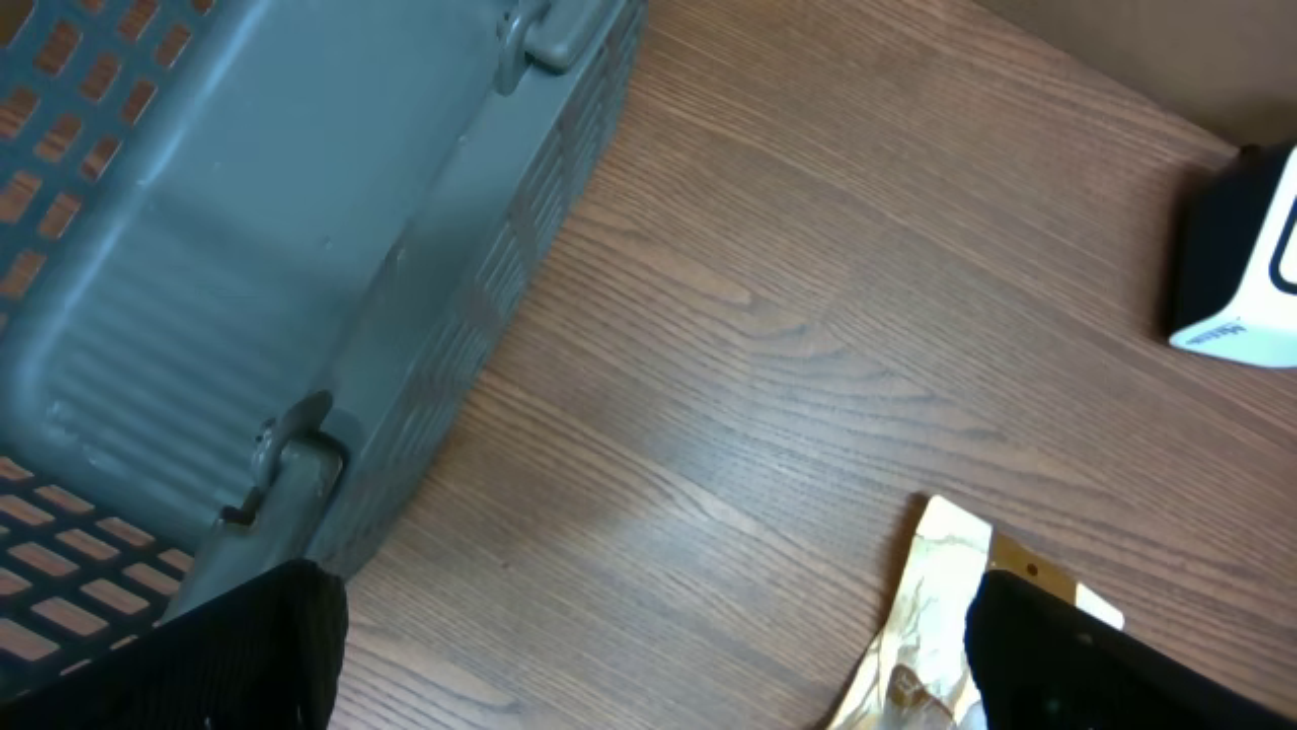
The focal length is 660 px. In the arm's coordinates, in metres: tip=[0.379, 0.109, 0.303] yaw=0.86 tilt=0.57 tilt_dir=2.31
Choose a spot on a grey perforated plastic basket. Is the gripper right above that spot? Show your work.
Grey perforated plastic basket: pixel (294, 165)
Spot straight below the gripper: (608, 475)
Error right in the picture ≈ -0.192 m
Error up in the picture ≈ 0.183 m
Picture right, in the arm's axes = (cos(yaw), sin(yaw)) = (cos(0.86), sin(0.86)) = (0.652, 0.758)
Picture up, in the arm's axes = (-sin(yaw), cos(yaw)) = (-0.758, 0.652)
Move = error right * picture right + error up * picture up = -0.192 * (0.652, 0.758) + 0.183 * (-0.758, 0.652) = (-0.264, -0.026) m
Goal = tip + move = (0.379, 0.109) + (-0.264, -0.026) = (0.115, 0.083) m
Length of the move = sqrt((-0.264)^2 + (-0.026)^2) = 0.265 m
Lined up (within 0.02 m)? 0.265 >= 0.02, so no
